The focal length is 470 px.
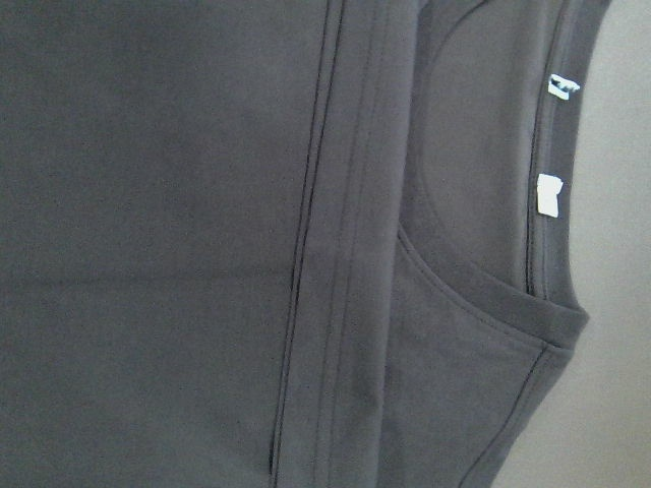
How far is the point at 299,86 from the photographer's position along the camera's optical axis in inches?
8.19

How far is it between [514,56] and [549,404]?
0.545ft

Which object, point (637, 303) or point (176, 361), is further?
point (637, 303)

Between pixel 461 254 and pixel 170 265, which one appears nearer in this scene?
pixel 170 265

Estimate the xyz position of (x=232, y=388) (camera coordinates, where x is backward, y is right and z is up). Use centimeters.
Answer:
(-19.4, -3.9, -6.0)

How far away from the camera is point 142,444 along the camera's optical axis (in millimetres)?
188

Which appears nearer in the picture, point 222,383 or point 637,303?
point 222,383

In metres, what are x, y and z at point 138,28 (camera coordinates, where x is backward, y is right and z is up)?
(-0.199, -0.080, 0.090)

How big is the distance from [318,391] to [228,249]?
0.072 m

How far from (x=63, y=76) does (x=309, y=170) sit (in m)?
0.108

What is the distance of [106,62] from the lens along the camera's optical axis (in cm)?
19.6

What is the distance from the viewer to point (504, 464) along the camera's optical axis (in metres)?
0.214

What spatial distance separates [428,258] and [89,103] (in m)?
0.159

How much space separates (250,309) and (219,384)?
0.108 ft

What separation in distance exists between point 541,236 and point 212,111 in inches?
6.34

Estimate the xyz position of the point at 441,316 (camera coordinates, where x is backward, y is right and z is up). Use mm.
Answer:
(-211, 52, -33)

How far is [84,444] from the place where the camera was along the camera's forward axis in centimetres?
18.5

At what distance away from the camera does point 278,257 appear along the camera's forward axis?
0.660 ft

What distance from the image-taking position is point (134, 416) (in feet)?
0.617

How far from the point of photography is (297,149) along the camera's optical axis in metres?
0.205

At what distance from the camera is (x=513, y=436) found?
21.5 cm
